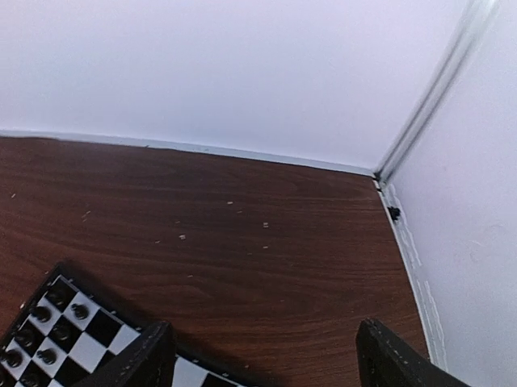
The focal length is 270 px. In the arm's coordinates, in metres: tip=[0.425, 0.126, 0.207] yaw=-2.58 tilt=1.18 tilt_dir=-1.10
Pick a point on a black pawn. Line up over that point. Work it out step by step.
Black pawn: at (79, 310)
Going straight down, the gripper lands at: (228, 376)
Error right in the picture ≈ -0.159 m
Error up in the picture ≈ 0.040 m
Picture right, in the arm's axes = (cos(yaw), sin(yaw)) = (cos(-2.58), sin(-2.58)) = (-0.846, -0.533)
Picture up, in the arm's axes = (-sin(yaw), cos(yaw)) = (0.533, -0.846)
Move = error right × picture right + error up × picture up = -0.159 × (-0.846, -0.533) + 0.040 × (0.533, -0.846) = (0.156, 0.051) m
New position = tip + move = (0.425, 0.126) + (0.156, 0.051) = (0.581, 0.177) m
Length of the move = √(0.156² + 0.051²) = 0.164 m
Lined up before moving (within 0.02 m)? 0.164 ≥ 0.02, so no
